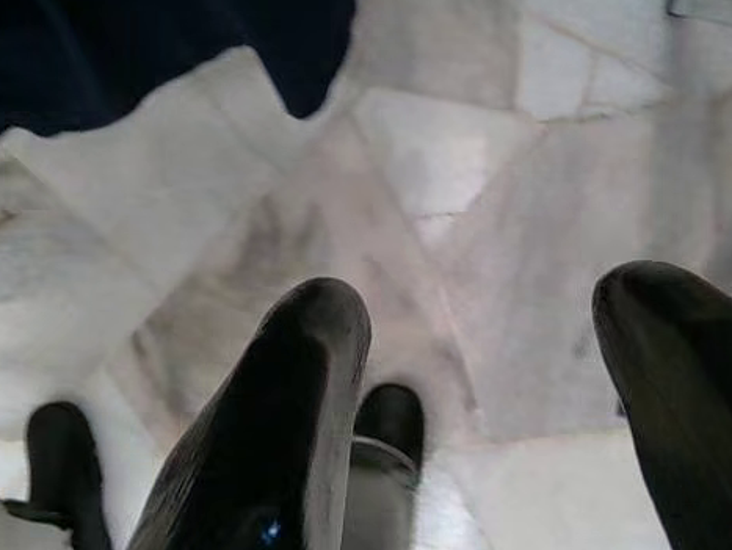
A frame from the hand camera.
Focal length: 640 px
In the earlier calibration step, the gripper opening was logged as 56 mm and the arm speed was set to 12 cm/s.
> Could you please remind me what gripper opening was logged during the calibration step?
The gripper opening was logged as 56 mm.
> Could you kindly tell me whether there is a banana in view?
No, there isn't.
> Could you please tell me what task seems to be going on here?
Unclear; no object is being handled.
> Camera distance of pixel (182, 376)?
roughly 62.0 cm
> What's the distance from my viewpoint to the pale marble floor at (508, 177)?
roughly 62.1 cm
> Could you tell me how far apart the pale marble floor at (508, 177) and pixel (724, 412) really are?
roughly 57.8 cm
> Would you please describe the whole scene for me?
The camera looks down at a pale floor made of irregular stone pieces in white, grey and pinkish tones. Two dark, rounded gripper fingers reach in from the bottom and the right, and what look like the dark shoes of a person are near the bottom. Some dark blue material covers the top left corner.
> For this image, determine the depth of pixel (268, 268).
roughly 62.4 cm
